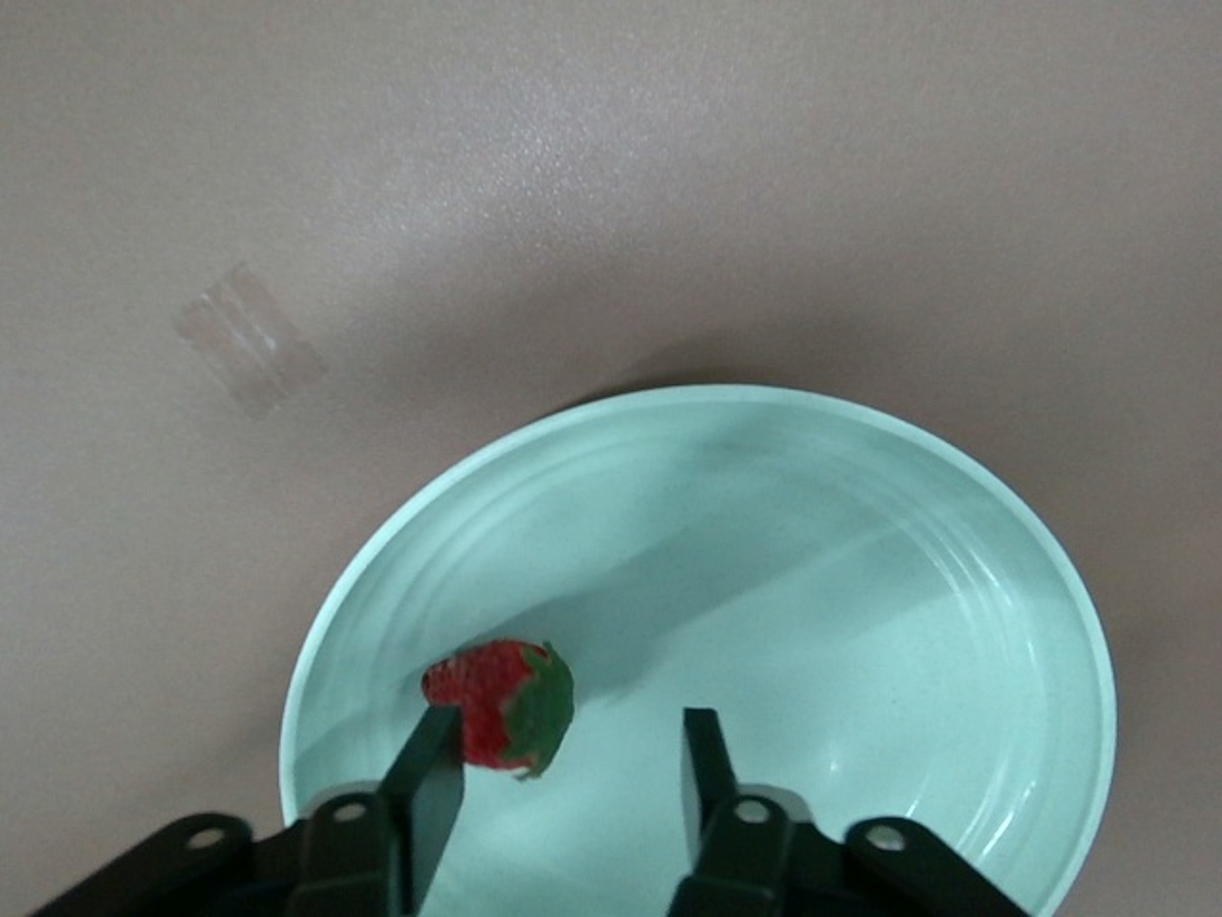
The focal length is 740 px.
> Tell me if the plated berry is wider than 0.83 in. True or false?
True
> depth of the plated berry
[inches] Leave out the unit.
6.6
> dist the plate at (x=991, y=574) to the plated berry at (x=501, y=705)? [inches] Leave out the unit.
4.7
